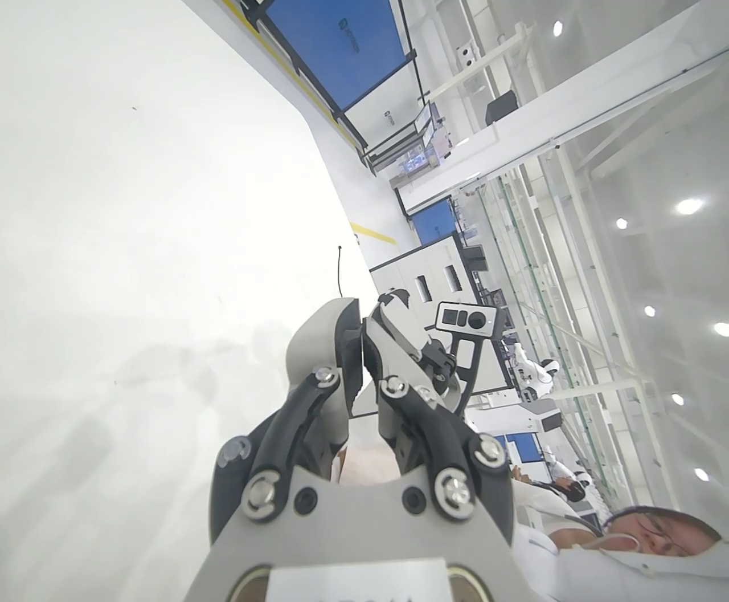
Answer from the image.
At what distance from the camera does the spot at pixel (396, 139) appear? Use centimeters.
Approximately 253.8 centimeters
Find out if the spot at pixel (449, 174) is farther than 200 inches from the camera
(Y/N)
N
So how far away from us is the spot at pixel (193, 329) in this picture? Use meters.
Approximately 0.201 meters
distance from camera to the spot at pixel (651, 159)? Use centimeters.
Approximately 256.5 centimeters
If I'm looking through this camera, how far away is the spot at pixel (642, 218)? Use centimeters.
Approximately 281.2 centimeters
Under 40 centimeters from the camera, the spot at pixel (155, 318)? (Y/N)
Y
